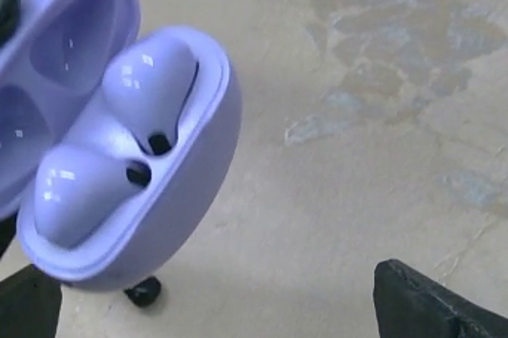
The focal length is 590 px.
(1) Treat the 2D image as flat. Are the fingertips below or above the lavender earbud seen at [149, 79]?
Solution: Below.
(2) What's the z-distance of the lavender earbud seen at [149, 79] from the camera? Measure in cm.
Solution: About 9 centimetres.
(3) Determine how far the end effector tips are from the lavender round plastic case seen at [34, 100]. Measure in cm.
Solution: About 7 centimetres.
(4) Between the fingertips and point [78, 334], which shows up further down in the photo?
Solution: Point [78, 334].
